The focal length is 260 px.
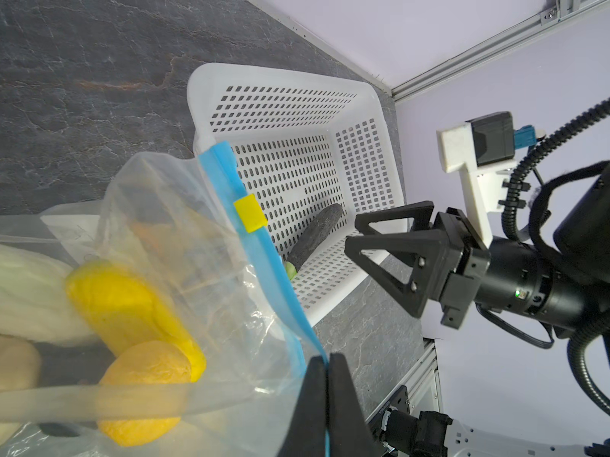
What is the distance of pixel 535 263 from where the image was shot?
0.188m

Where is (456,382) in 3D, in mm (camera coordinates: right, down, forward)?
(456, 430, 746)

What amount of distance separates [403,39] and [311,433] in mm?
713

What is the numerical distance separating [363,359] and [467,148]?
45.5 cm

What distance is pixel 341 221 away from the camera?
506 mm

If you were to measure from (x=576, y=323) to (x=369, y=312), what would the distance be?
385mm

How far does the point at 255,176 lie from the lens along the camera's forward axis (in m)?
0.375

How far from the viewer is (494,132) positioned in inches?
6.59

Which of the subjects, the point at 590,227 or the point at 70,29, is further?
the point at 70,29

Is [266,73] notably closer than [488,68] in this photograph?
Yes

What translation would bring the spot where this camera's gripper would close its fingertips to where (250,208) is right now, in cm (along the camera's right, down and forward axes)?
(-2.7, -5.7, 0.8)

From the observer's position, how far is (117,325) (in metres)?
0.178

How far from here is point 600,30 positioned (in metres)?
0.483

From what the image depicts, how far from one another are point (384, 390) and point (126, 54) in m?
0.683

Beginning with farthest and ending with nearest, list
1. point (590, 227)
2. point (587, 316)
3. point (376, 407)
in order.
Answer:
point (376, 407), point (587, 316), point (590, 227)

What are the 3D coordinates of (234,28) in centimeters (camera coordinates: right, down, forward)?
(-10.0, -27.0, 37.5)

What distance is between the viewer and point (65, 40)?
0.253 metres

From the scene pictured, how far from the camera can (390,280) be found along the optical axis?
207mm

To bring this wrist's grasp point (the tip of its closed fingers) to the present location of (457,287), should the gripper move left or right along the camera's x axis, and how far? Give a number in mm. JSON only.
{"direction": "right", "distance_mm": 106}

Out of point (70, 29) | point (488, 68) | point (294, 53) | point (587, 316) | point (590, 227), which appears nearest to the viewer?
point (590, 227)

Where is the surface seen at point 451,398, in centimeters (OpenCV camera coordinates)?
(44.8, 48.6, 76.2)

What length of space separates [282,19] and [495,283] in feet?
1.612

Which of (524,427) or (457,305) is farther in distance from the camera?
(524,427)

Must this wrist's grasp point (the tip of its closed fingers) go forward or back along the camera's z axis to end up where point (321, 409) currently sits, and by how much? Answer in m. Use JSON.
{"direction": "back", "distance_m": 0.025}

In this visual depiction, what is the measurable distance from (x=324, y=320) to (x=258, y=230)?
1.245 feet

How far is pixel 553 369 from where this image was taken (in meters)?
0.589

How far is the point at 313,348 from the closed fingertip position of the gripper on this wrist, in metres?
0.008
